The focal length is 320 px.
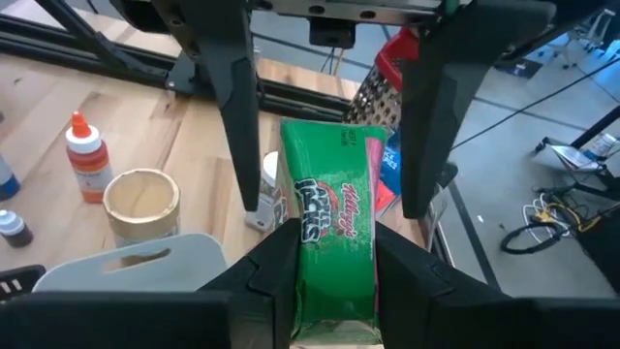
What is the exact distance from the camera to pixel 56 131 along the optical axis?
1.334 feet

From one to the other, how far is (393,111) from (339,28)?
0.908 ft

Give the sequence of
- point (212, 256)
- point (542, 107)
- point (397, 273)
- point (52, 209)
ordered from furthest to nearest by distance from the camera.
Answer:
point (542, 107) > point (52, 209) > point (212, 256) > point (397, 273)

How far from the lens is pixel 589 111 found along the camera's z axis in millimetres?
3505

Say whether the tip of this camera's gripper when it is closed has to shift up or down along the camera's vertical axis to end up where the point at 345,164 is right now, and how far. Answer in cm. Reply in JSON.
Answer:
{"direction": "up", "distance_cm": 2.3}

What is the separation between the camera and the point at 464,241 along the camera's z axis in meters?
1.686

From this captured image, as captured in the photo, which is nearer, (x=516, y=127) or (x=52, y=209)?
(x=52, y=209)

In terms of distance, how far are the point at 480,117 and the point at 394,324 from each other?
3.049 meters

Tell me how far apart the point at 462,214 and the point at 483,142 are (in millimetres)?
921

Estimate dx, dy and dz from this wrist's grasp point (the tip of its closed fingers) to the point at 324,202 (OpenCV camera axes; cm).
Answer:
(-0.6, -1.1, -1.3)

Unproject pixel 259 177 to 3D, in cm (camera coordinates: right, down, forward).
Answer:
(-1.7, 0.0, 11.2)

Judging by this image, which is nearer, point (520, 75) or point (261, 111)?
point (261, 111)

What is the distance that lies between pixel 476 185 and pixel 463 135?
53.4 cm

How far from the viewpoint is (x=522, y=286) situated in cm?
160.4

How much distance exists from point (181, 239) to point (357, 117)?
0.934ft

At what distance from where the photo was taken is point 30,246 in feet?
1.024

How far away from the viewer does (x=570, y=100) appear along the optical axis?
3.572 meters

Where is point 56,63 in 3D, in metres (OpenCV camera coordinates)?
(-0.388, -0.175, 0.480)

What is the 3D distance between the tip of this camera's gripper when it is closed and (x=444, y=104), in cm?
5.8

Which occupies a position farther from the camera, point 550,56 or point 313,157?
point 550,56

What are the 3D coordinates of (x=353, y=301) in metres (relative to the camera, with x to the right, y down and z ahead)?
(0.012, 0.034, 0.086)

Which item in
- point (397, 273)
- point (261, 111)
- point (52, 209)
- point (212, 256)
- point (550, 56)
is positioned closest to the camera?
point (397, 273)

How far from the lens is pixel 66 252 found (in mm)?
318

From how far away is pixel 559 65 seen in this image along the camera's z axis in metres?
4.166

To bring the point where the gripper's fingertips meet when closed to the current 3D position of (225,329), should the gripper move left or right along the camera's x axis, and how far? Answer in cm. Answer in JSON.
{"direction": "left", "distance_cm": 2.0}

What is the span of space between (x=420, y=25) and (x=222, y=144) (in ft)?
1.287

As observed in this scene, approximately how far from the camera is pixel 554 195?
7.035ft
